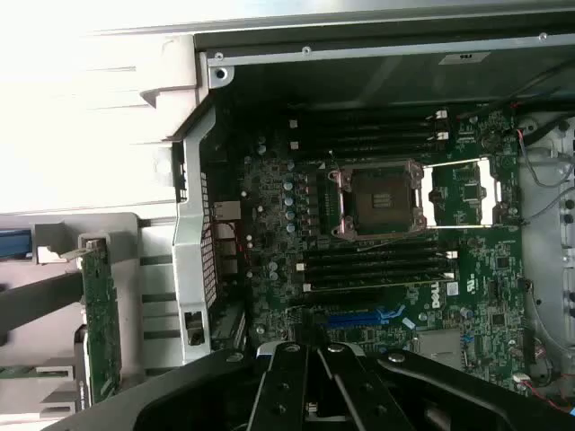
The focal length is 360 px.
What's the depth of the motherboard at pixel (368, 224) in this frame?
a) 68 centimeters b) 35 centimeters c) 131 centimeters
Answer: b
Give me the width of the processor socket at pixel (378, 195), please.
a) 8 centimeters b) 2 centimeters c) 18 centimeters d) 4 centimeters
Answer: a
